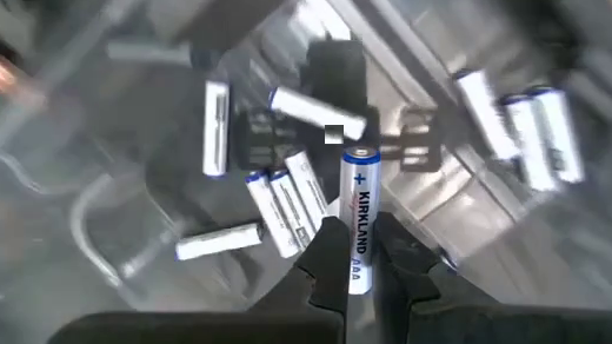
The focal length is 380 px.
[request] How far into the scene is the spot at [564, 243], counting from the camera?
[reply] 18.1 cm
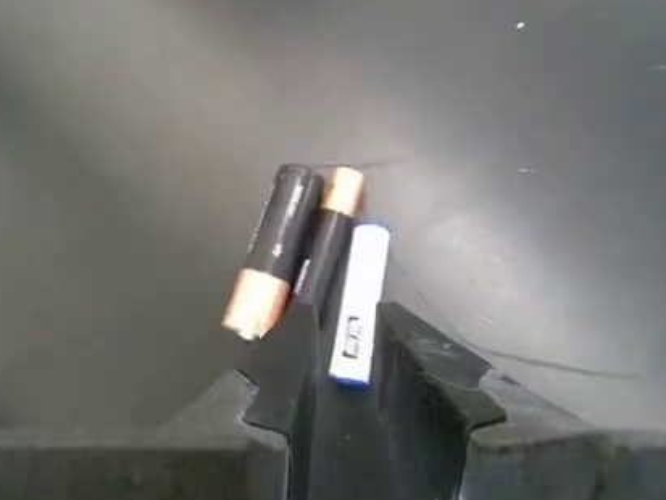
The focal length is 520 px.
[request] How far into the scene is the spot at [12, 223], counting from the camera?
[reply] 16.4 cm
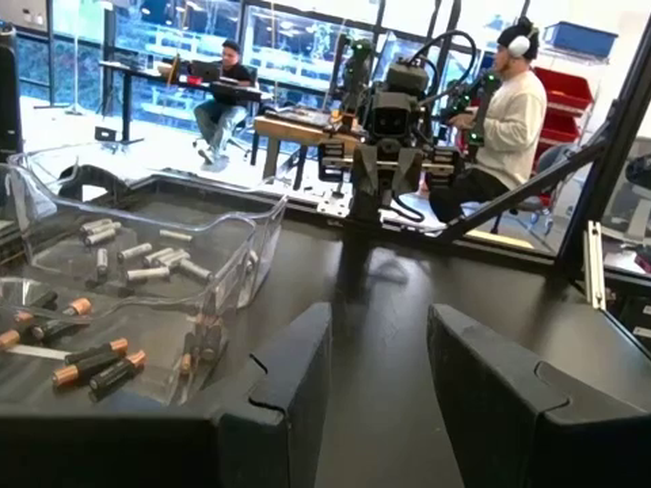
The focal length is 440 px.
[request] How far into the scene is the spot at [312, 281], counting from the camera?
[reply] 49.6 cm
